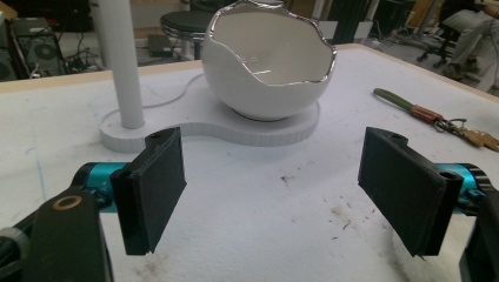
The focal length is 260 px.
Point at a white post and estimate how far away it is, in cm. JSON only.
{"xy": [114, 32], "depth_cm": 19.0}
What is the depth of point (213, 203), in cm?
19.9
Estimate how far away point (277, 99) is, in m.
0.231
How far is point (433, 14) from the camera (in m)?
3.442
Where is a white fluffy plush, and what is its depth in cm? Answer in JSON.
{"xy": [436, 268], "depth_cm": 18.1}
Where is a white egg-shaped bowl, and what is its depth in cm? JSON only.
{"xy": [267, 55], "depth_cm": 31.0}
